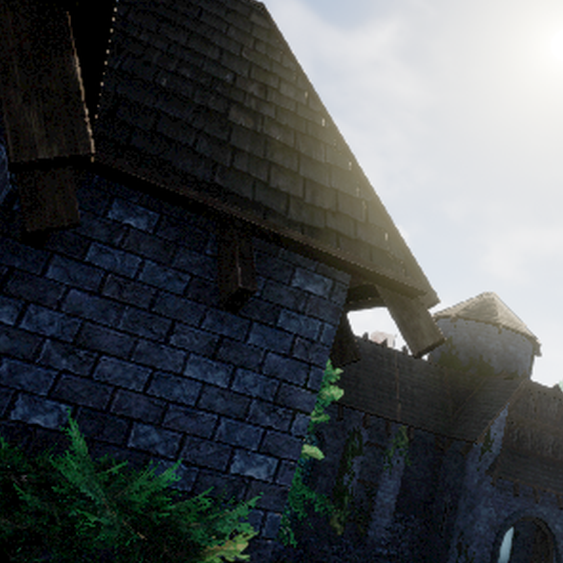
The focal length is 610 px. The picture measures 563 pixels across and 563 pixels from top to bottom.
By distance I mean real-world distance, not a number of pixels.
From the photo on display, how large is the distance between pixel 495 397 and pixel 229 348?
2551cm

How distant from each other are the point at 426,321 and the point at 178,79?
10.2 ft

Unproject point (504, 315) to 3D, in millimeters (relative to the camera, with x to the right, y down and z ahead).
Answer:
(12130, 1830, 32174)

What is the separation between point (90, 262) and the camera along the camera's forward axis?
5027mm

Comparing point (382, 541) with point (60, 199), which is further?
point (382, 541)

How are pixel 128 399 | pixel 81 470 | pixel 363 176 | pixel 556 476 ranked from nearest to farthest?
pixel 81 470 < pixel 128 399 < pixel 363 176 < pixel 556 476

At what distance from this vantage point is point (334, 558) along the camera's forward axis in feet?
88.4

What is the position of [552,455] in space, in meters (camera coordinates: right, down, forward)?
(12.34, 7.73, 27.58)

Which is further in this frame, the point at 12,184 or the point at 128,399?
the point at 128,399

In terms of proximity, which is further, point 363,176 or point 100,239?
point 363,176

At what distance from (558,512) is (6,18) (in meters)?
30.2

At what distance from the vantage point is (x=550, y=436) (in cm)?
2765

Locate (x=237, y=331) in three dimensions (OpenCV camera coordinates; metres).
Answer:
(-0.31, 0.36, 5.31)

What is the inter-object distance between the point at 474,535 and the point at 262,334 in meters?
24.1

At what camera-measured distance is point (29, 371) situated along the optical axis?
4862 millimetres

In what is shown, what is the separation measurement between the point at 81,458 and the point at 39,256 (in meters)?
2.10

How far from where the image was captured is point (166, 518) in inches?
143

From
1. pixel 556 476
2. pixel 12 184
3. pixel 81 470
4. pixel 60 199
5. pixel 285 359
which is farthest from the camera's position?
pixel 556 476

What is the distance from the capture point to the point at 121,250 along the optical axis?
16.7 ft

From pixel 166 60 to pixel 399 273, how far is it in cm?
292

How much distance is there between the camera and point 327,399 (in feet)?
79.5

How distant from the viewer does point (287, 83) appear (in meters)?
6.45

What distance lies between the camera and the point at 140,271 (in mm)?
5123
